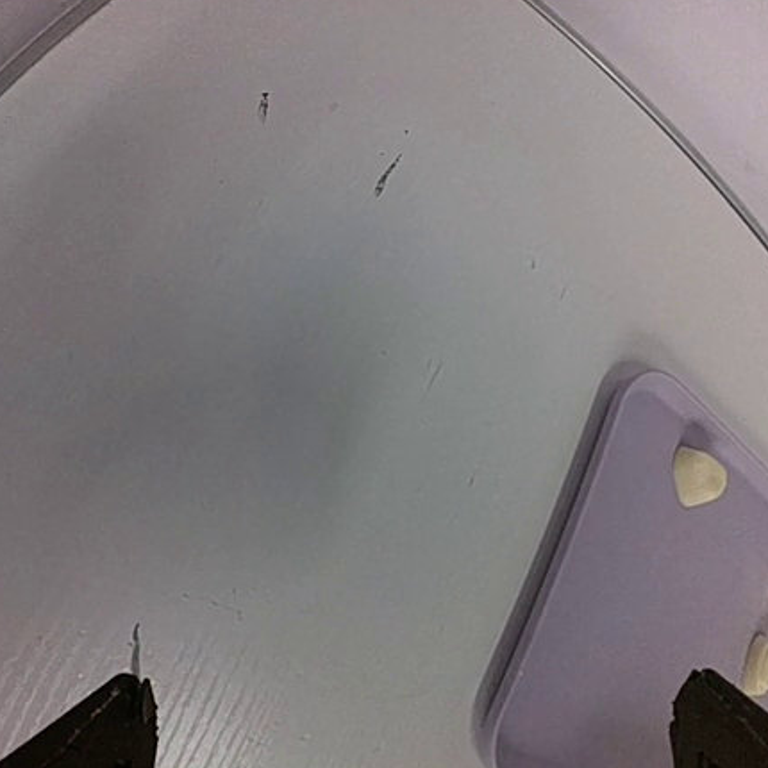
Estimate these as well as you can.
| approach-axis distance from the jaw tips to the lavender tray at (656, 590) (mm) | 159 |
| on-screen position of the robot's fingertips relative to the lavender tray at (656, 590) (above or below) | below |
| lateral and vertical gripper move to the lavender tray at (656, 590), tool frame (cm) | 12.5 right and 12.2 down |
